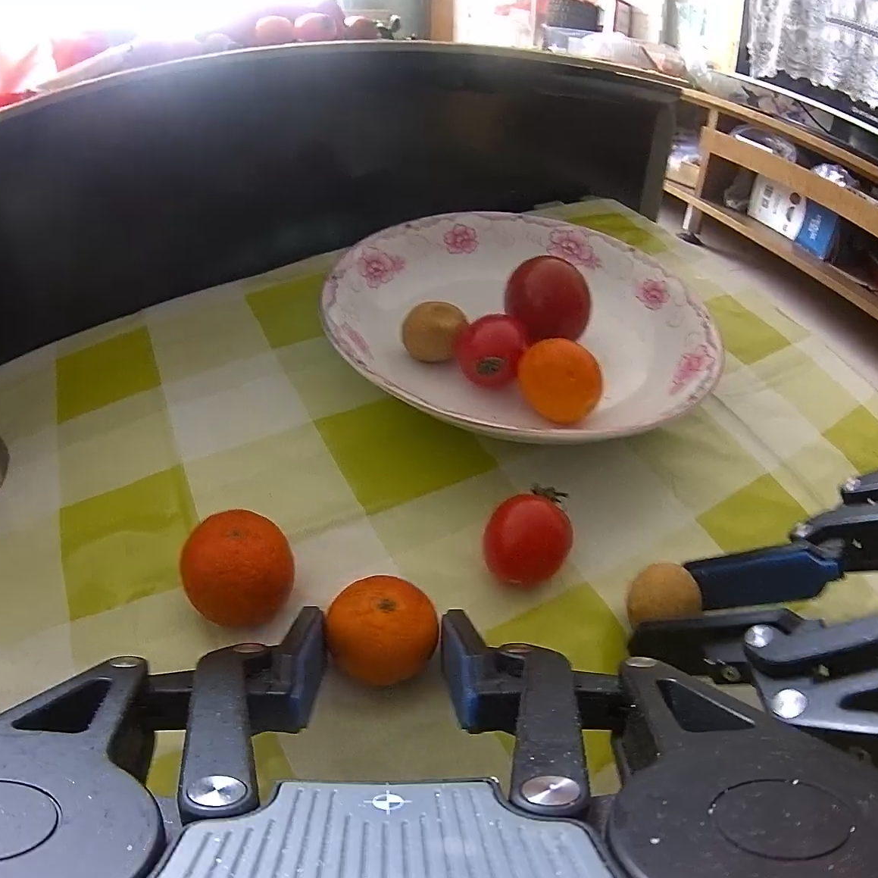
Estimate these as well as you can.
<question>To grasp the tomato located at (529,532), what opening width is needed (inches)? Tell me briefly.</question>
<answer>Approximately 1.1 in.</answer>
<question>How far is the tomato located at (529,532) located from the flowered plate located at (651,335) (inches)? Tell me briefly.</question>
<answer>5.8 in or so.</answer>
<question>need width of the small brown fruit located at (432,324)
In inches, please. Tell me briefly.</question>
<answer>Looks like 0.9 in.</answer>
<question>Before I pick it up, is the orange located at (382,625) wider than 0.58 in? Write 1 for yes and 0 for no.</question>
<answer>1</answer>
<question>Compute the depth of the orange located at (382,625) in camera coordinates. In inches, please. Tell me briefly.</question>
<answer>Roughly 5.4 in from the viewpoint.</answer>
